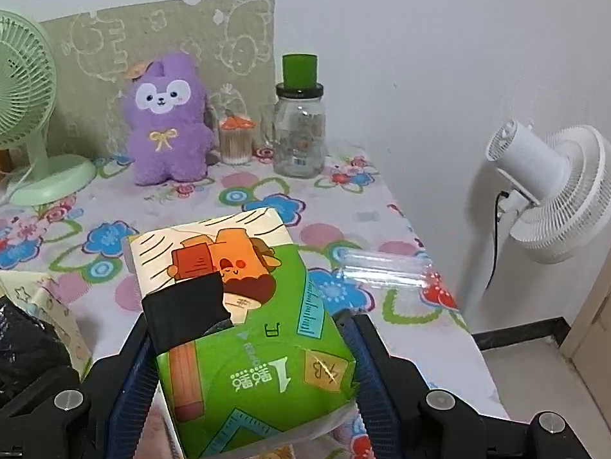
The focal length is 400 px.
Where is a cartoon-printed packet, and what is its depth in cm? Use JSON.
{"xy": [255, 387], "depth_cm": 9.1}
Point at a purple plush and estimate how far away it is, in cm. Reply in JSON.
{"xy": [169, 140], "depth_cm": 58.6}
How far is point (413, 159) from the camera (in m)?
0.752
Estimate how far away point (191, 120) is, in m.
0.599
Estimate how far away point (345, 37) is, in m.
0.630
